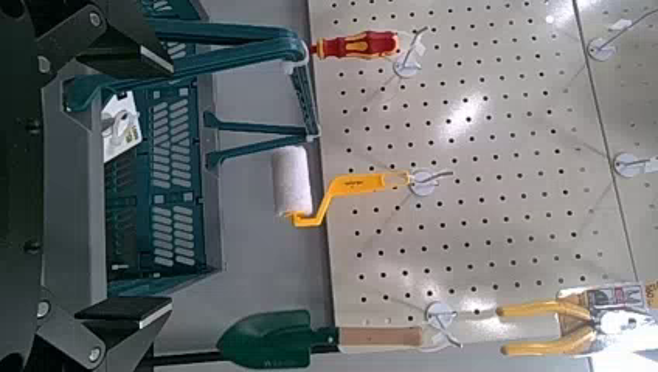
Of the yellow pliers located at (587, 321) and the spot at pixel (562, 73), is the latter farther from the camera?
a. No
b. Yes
b. Yes

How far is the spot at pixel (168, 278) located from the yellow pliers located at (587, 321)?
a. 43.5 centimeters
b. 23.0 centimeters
a. 43.5 centimeters

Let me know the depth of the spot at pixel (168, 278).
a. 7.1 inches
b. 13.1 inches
b. 13.1 inches

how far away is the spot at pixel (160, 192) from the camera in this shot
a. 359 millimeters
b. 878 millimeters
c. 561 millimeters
a. 359 millimeters

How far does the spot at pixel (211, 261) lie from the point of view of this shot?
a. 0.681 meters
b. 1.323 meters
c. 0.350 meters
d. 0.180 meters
c. 0.350 meters

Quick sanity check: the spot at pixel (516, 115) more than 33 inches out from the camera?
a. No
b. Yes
a. No

